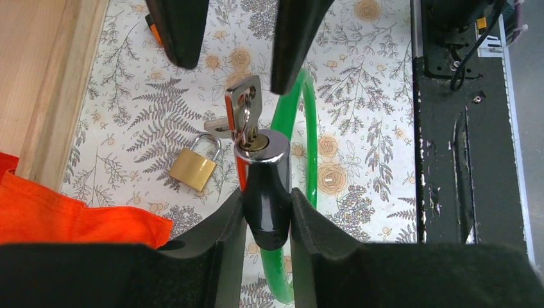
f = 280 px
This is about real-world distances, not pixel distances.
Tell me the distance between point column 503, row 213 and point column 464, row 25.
25.2 centimeters

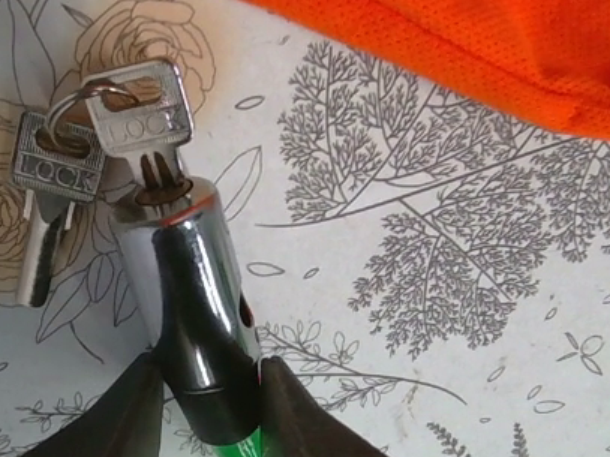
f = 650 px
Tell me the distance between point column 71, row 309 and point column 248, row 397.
4.3 centimeters

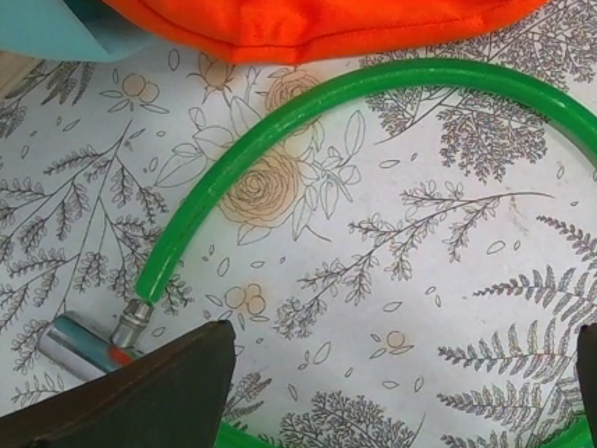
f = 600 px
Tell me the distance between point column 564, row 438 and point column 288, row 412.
11.6 centimeters

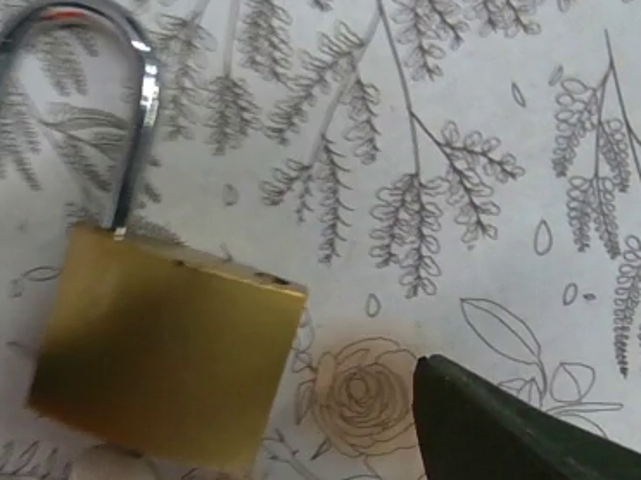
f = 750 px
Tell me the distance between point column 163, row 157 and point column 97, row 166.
1.4 centimeters

